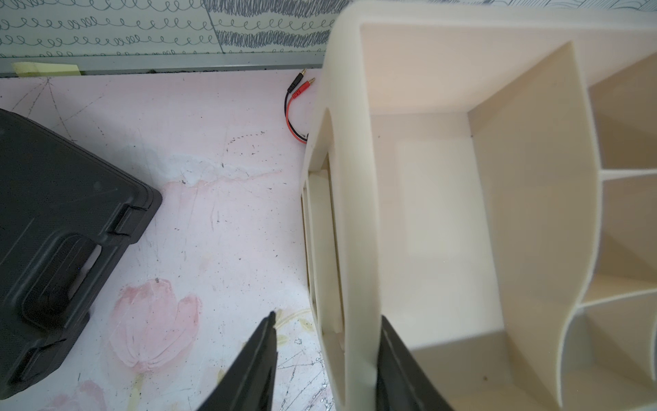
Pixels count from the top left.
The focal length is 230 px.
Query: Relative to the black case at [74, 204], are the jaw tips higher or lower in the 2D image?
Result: In the 2D image, the jaw tips appear lower than the black case at [74, 204].
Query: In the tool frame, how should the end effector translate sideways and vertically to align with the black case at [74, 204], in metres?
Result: To line the gripper up with the black case at [74, 204] in its own frame, it should move 0.269 metres left and 0.027 metres down.
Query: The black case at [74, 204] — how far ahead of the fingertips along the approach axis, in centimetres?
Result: Ignoring sideways offset, the black case at [74, 204] is ahead of the fingertips along the approach axis by 15.7 centimetres.
